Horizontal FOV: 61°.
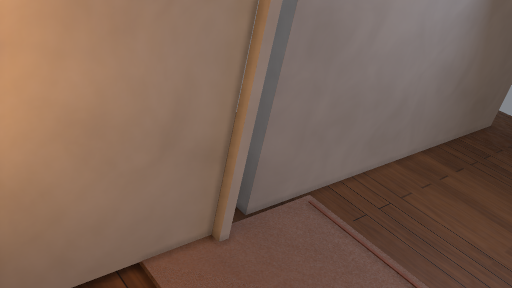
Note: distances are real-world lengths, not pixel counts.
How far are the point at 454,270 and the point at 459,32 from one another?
62.17 inches

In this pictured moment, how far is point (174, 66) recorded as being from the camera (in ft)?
4.908

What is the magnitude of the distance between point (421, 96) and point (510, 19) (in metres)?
1.099

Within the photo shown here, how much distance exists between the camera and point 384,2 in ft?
7.284

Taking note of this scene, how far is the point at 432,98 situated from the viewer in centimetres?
318.2

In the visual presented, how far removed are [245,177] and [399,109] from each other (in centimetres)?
125.8

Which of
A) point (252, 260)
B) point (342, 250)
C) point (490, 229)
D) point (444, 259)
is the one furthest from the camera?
point (490, 229)

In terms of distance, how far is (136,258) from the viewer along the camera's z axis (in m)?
1.852

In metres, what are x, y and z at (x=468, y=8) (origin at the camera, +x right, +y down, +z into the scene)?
(1.382, -0.881, 2.850)

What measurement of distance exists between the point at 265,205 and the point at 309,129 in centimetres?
48.8

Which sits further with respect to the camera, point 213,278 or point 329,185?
point 329,185

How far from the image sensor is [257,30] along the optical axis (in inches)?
64.02

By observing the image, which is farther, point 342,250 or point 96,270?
point 342,250

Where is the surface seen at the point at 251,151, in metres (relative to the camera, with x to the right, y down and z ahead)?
(-0.023, 0.038, 2.222)

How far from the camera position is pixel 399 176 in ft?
10.158

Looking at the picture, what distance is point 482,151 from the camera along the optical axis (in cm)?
380.6

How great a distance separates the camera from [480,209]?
2925 millimetres

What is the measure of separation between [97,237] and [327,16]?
135.3 cm

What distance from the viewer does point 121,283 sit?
1798mm

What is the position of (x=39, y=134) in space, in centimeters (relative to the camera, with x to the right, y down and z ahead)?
(-64.4, -2.8, 130.3)

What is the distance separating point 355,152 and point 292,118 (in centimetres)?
79.1

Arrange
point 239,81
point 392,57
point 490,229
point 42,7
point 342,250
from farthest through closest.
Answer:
point 490,229 > point 392,57 > point 342,250 > point 239,81 > point 42,7

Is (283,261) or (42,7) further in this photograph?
(283,261)
